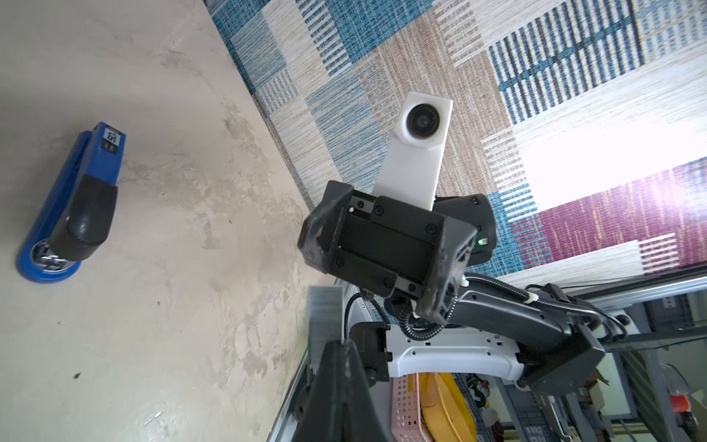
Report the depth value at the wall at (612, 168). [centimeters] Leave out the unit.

51.7

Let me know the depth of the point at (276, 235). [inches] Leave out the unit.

19.9

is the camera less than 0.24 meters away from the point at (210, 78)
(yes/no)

No

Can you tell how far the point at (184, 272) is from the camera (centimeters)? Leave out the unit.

31.8

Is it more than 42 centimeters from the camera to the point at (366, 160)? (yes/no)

Yes

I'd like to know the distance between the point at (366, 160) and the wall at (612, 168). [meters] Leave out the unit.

0.520

